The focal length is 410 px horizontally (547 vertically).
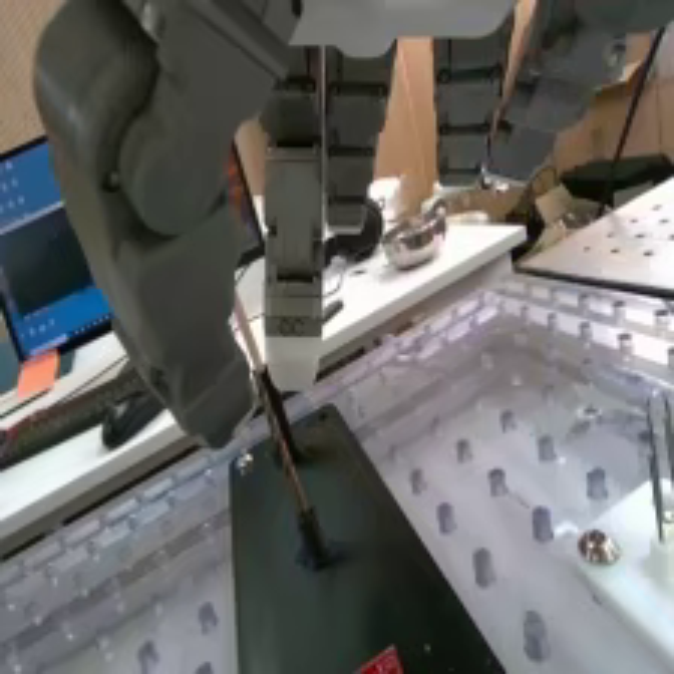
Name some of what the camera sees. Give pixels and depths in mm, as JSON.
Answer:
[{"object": "dark holder", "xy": [314, 546], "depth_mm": 154}, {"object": "black plate", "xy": [368, 558], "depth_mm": 148}]

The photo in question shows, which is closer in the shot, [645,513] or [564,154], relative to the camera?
[645,513]

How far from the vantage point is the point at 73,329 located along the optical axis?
86.3 centimetres

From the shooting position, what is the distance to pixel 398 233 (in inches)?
29.70

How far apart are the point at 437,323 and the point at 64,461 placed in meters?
0.577

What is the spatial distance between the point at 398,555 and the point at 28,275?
98.1 centimetres

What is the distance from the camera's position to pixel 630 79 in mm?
2295

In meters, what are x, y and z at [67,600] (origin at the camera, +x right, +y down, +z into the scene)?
(-0.145, 0.105, 0.216)

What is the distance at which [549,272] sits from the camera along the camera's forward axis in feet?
1.059

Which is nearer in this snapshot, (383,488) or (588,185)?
(383,488)

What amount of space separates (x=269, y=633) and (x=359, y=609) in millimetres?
32

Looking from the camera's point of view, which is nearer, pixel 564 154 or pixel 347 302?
pixel 347 302

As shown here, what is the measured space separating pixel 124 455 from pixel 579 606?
563 millimetres

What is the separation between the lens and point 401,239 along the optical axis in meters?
0.713

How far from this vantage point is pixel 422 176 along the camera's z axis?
2.580 m

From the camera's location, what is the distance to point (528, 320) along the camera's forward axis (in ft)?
0.890

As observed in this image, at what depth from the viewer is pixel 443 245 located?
762mm

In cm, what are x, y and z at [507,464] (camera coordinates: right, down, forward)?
(7.0, 4.1, 17.3)
